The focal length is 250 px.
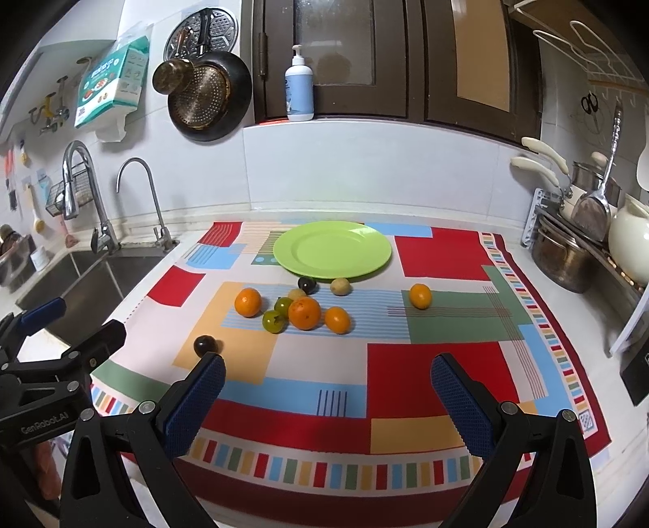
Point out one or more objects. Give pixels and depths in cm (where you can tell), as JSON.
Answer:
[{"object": "yellowish fruit", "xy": [340, 286], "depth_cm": 36.1}, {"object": "white kettle", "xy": [628, 240]}, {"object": "empty green plate", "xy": [331, 249], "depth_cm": 48.0}, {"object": "lone dark plum", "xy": [204, 344], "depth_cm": 26.5}]

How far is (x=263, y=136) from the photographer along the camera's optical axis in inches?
18.60

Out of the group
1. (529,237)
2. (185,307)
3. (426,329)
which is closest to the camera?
(426,329)

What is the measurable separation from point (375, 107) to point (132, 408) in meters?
0.697

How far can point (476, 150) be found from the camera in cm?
43.2

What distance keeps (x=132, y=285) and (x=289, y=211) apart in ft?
1.331

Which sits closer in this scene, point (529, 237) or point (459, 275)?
point (459, 275)

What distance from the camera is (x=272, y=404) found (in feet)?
0.754

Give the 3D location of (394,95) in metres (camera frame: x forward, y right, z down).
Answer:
(0.443, 0.152, -0.421)

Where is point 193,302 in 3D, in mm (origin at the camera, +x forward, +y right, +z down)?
(361, -217, 37)

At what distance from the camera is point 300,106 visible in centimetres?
43.5

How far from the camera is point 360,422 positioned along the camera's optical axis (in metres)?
0.213

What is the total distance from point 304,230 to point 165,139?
0.458 m

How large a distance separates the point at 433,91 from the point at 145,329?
0.742 metres

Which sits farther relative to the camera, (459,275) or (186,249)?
(186,249)

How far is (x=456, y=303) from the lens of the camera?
0.352 meters

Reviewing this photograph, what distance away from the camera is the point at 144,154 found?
493mm

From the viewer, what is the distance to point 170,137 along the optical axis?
0.470 meters
